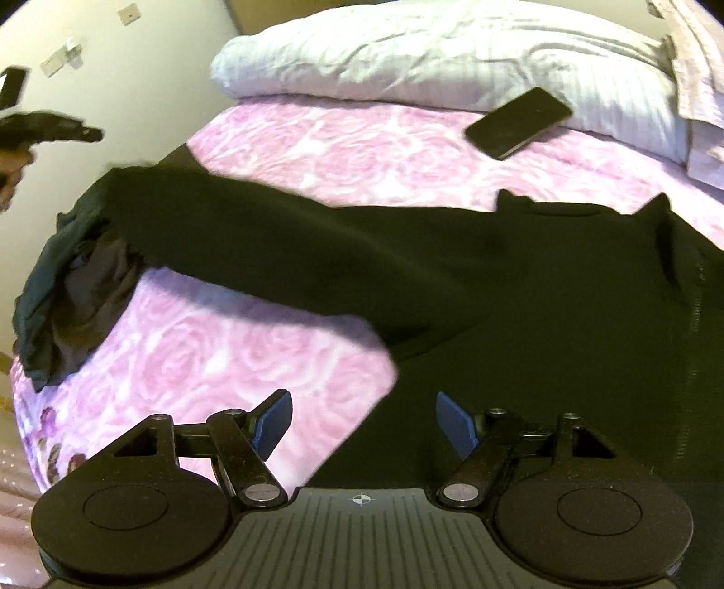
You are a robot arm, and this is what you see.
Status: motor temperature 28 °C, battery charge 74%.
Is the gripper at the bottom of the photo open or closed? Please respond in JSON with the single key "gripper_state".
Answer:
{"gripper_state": "open"}
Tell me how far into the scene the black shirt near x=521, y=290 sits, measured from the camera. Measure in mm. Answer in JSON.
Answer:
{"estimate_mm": 247}
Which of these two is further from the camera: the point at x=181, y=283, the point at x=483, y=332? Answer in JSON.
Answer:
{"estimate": "point at x=181, y=283"}
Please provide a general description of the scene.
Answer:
A dark long-sleeved garment is spread out on a bed covered with pink rose-patterned bedding. A white pillow and a dark smartphone lie toward the far side of the bed, and a black gripper with two fingers is visible in the foreground. At the left edge, part of a hand holding another dark device can be seen.
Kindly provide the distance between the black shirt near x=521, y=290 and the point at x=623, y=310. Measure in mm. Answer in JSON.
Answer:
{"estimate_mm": 98}
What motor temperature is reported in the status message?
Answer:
28 °C
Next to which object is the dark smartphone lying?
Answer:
The white pillow
